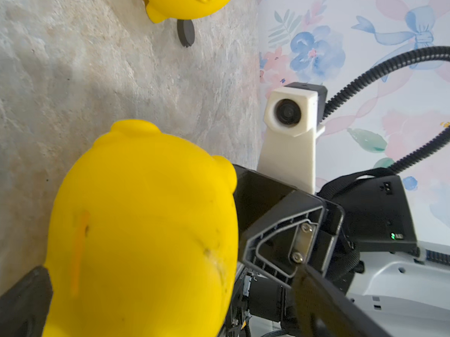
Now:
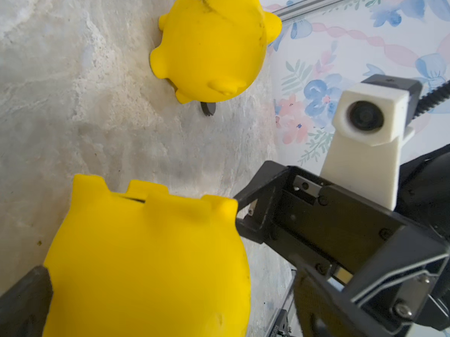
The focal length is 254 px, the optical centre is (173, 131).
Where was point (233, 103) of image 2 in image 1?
[215, 40]
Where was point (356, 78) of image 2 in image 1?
[344, 31]
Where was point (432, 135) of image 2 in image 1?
[410, 92]
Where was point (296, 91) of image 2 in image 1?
[282, 44]
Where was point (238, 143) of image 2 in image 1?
[218, 86]
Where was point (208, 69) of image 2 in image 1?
out of view
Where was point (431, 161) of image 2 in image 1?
moved
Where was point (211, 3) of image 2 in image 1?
out of view
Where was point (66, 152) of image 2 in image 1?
out of view
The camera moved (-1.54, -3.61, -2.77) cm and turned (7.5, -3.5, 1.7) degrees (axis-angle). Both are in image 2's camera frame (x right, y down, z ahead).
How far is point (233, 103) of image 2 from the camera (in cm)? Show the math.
In image 1: (215, 40)
Lens distortion: small, but non-square pixels can throw off triangulation
Depth by eye ≈ 43.6 cm
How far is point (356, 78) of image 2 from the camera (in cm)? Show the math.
In image 1: (344, 31)
Lens distortion: small, but non-square pixels can throw off triangulation
Depth by eye ≈ 68.3 cm
